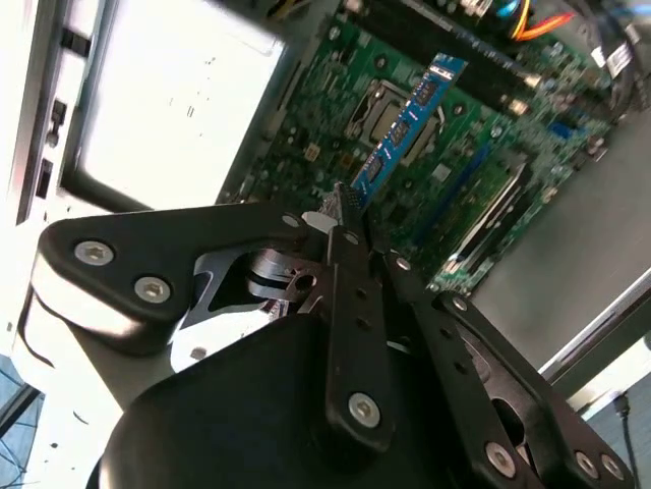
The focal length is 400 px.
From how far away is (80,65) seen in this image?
0.190 metres

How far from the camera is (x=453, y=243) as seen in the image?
1.043ft

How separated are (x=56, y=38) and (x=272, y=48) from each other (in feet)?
0.323

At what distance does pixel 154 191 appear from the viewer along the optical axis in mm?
227

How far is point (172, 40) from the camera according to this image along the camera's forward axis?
19.1 cm

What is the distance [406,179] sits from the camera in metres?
0.364

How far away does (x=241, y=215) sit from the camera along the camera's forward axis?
109 mm

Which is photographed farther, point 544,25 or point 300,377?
point 544,25

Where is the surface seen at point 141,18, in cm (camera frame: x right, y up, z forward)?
(-8.6, 10.4, 18.7)

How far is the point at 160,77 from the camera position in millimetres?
199

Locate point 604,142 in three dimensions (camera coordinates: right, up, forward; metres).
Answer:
(0.234, 0.083, 0.332)

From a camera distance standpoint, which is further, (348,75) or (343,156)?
(343,156)

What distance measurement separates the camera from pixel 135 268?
0.077 m

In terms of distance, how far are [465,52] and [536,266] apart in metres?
0.188

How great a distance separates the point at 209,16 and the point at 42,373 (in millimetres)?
167

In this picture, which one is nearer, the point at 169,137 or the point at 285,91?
the point at 169,137
